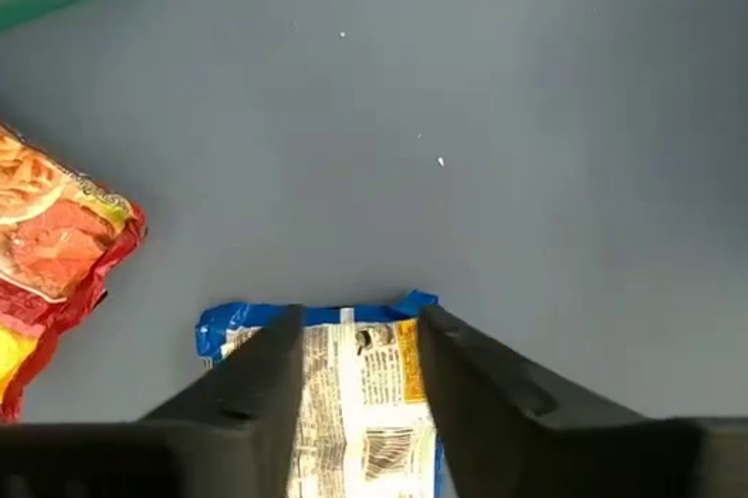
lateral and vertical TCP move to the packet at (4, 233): left by 5 in, up by 0 in
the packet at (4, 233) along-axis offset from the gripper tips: 3 in
